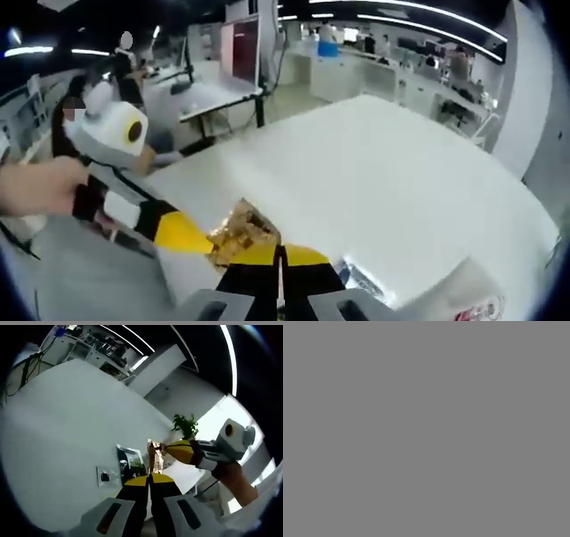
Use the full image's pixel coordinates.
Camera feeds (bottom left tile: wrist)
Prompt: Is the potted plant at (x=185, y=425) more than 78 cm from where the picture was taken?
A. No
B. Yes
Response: B

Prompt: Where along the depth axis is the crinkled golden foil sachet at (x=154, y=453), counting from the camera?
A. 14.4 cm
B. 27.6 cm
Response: A

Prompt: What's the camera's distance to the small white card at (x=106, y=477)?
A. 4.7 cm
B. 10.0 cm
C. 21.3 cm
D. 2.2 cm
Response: C

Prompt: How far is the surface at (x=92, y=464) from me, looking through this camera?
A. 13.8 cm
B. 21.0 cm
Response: B

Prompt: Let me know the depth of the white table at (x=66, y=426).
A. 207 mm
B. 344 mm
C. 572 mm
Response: A

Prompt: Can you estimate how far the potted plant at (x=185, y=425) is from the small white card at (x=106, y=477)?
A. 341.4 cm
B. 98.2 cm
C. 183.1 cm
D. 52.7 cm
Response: B

